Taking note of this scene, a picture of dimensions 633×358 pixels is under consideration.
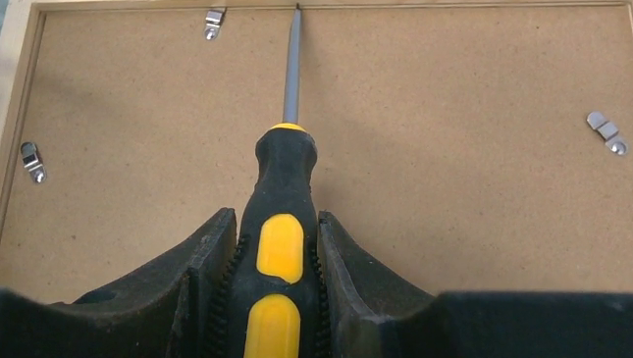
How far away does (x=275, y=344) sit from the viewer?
3.49 inches

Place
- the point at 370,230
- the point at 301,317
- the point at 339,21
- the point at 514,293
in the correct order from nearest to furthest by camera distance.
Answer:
the point at 514,293 → the point at 301,317 → the point at 370,230 → the point at 339,21

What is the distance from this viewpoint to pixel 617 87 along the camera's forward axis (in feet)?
0.677

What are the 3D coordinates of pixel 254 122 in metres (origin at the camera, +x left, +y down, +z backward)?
(0.031, -0.028, -0.207)

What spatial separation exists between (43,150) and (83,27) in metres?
0.071

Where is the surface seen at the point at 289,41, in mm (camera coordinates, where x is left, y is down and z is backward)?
(14, -70, -215)

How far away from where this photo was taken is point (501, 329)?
33 millimetres

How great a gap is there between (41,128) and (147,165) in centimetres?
6.2

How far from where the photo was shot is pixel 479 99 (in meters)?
0.207

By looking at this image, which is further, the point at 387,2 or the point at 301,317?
the point at 387,2

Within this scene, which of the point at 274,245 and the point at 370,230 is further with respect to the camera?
the point at 370,230

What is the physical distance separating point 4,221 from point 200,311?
0.546ft

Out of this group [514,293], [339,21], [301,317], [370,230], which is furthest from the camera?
[339,21]

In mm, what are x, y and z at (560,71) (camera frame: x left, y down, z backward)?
(-117, -52, -209)

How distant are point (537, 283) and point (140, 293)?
0.172 metres

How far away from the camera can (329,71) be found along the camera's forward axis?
0.695 ft

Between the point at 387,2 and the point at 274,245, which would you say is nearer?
the point at 274,245

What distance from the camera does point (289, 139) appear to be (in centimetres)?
12.5

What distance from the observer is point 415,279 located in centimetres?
19.0

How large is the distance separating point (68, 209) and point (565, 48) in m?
0.255

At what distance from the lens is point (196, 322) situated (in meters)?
0.090

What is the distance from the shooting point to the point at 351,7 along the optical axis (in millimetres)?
220
